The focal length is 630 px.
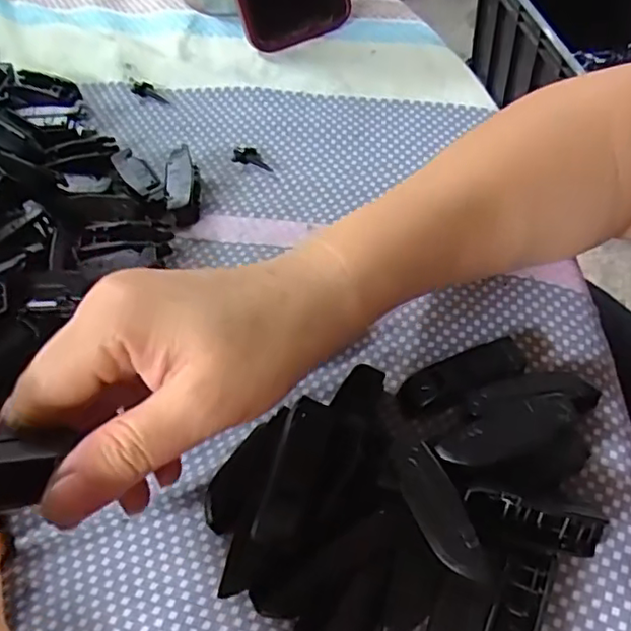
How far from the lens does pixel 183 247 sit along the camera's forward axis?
0.34m

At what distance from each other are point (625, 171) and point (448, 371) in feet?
0.39

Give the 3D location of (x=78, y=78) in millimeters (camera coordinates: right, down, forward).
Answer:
(-163, -163, 432)

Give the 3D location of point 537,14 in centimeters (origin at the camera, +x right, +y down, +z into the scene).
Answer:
(45.4, -61.6, 128.4)

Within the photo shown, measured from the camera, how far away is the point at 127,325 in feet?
0.62

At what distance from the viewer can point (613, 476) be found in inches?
9.96

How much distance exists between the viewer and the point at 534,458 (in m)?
0.23

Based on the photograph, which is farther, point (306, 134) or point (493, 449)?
point (306, 134)

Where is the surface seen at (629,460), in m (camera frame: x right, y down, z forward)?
(0.128, 0.059, 0.256)

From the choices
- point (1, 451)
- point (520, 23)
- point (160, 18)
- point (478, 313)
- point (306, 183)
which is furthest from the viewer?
point (520, 23)

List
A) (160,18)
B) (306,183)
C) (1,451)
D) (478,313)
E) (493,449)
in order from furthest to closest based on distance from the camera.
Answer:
(160,18) → (306,183) → (478,313) → (493,449) → (1,451)

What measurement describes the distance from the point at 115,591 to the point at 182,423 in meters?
0.10

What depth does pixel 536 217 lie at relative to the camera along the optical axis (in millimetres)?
266

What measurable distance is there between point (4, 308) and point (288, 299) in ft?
0.49

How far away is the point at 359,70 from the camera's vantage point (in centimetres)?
40.6

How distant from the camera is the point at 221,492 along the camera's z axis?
24.7 centimetres

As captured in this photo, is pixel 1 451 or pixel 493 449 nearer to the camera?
pixel 1 451

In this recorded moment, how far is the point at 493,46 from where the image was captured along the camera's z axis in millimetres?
1558

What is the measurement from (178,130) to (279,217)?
4.03 inches

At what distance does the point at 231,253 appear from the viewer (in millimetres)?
333

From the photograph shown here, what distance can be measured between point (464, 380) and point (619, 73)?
16.5 cm

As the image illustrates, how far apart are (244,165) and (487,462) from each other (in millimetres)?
223

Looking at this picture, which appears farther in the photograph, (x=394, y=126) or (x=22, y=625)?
(x=394, y=126)
